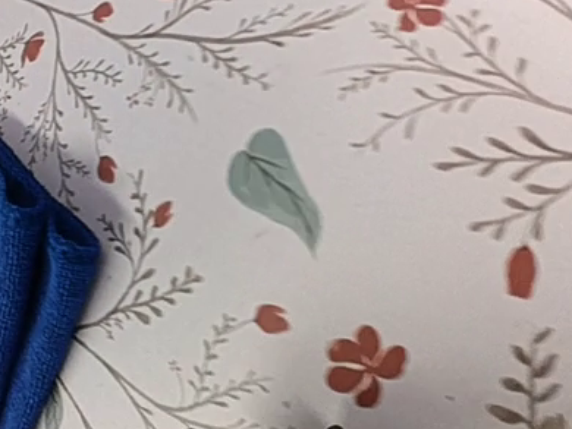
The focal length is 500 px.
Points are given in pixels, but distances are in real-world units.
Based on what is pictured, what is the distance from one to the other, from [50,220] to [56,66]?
6.6 centimetres

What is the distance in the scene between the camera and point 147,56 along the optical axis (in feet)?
0.47

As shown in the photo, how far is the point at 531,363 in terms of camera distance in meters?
0.09

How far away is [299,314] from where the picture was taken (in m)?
0.11

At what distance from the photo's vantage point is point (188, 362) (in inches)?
4.62

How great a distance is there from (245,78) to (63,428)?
4.58 inches

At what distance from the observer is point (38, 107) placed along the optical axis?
0.17 m

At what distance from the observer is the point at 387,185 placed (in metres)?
0.10

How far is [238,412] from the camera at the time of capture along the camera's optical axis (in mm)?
109

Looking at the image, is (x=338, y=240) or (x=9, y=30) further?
(x=9, y=30)

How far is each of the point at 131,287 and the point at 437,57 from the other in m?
0.10

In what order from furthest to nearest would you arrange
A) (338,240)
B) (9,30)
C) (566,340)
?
(9,30)
(338,240)
(566,340)

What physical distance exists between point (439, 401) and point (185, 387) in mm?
61

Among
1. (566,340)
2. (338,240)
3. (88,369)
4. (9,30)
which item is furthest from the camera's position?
(9,30)

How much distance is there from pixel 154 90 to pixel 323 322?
0.08 meters

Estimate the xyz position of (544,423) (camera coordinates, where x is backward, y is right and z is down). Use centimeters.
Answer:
(-8.1, 4.9, 4.0)

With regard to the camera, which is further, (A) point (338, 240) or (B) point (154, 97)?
(B) point (154, 97)

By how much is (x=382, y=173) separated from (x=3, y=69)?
0.17m

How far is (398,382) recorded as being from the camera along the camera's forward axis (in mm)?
95

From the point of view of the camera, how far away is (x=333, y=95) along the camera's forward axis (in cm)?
11.3

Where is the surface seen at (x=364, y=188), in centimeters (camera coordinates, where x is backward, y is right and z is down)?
(-10.6, 1.7, -0.6)

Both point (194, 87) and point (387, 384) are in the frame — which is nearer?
point (387, 384)

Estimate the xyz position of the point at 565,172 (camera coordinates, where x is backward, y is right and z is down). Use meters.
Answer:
(-0.088, 0.055, -0.008)
